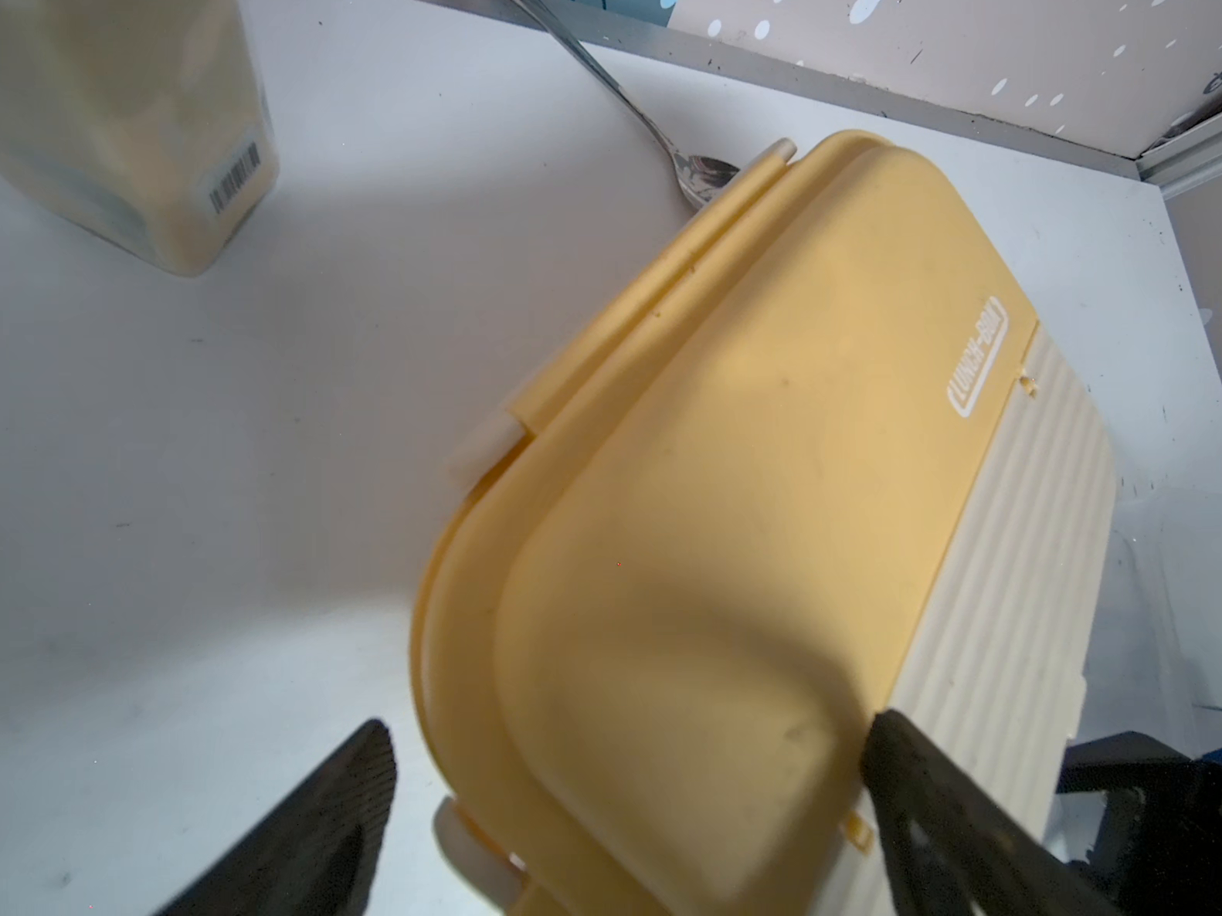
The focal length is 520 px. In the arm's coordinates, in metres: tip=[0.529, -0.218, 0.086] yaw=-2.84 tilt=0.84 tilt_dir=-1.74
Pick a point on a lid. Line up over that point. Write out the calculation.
Lid: pixel (681, 576)
Going straight down, the gripper lands at: (624, 736)
Offset right in the image ≈ 0.000 m
Offset up in the image ≈ 0.026 m
Image right, in the arm's axes = (cos(yaw), sin(yaw)) = (cos(-2.84), sin(-2.84)) = (-0.955, -0.297)
Image up, in the arm's axes = (-sin(yaw), cos(yaw)) = (0.297, -0.955)
Move = offset right * image right + offset up * image up = 0.000 * (-0.955, -0.297) + 0.026 * (0.297, -0.955) = (0.008, -0.025) m
Goal = tip + move = (0.529, -0.218) + (0.008, -0.025) = (0.537, -0.243) m
Distance to move = sqrt(0.008^2 + (-0.025)^2) = 0.026 m
Already lined up (within 0.02 m)? 0.026 >= 0.02, so no
